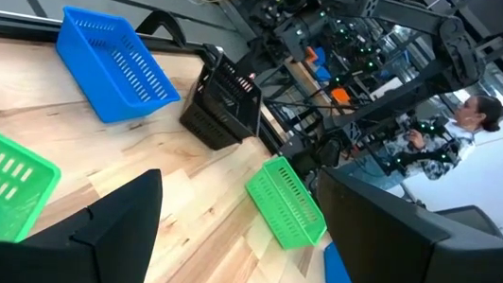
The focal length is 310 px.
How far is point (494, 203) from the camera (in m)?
2.929
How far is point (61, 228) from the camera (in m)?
0.064
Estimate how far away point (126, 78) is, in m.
0.467
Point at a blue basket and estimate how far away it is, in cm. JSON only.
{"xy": [86, 48], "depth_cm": 36.0}
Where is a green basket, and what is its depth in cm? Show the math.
Location: (289, 210)
Edges: (262, 167), (311, 244)
Size in pixels = sqrt((311 - 262)**2 + (244 - 167)**2) = 91 px
True size ~ 14.3 cm
Depth = focal length * true size / size in pixels = 310 * 14.3 / 91 = 48.7 cm
